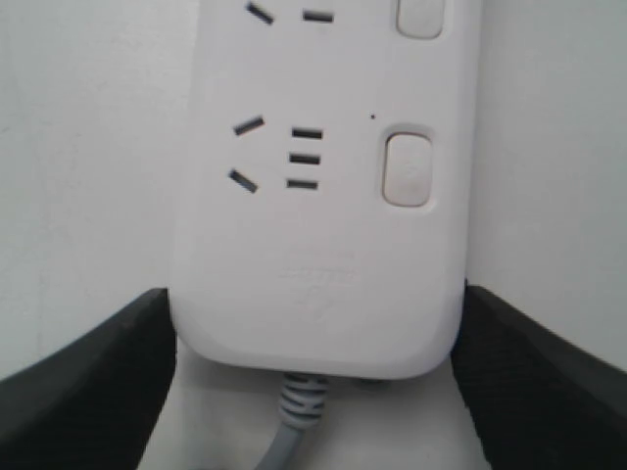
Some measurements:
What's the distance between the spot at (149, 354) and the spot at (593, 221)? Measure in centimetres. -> 12.9
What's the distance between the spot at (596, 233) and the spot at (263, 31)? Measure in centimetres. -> 11.2
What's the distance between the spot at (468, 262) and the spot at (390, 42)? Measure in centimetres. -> 6.7
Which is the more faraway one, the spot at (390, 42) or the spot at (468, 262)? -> spot at (468, 262)
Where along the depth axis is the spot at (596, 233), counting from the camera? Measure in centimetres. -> 14.5
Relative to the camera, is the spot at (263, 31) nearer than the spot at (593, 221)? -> Yes
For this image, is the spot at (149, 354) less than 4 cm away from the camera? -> No
